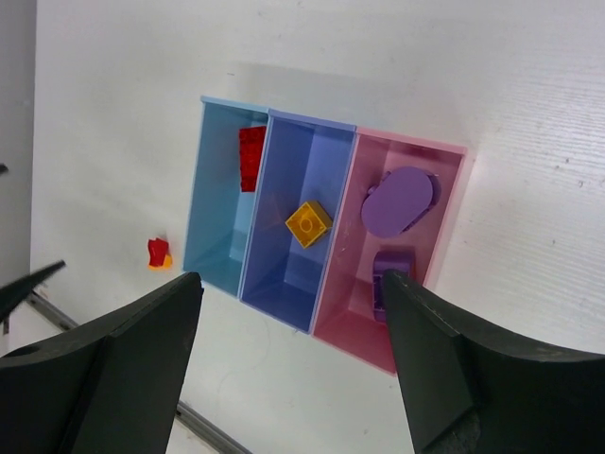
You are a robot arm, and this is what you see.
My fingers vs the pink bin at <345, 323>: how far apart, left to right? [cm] right by 4.2 cm
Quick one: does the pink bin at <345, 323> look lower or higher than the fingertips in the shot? lower
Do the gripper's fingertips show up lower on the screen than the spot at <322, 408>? no
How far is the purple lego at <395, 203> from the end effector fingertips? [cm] approx. 16.4 cm
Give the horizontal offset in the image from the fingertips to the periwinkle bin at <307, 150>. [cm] right by 0.9 cm
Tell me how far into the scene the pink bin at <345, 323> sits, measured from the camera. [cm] approx. 32.9 cm
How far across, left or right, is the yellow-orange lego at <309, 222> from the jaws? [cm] right by 1.1 cm
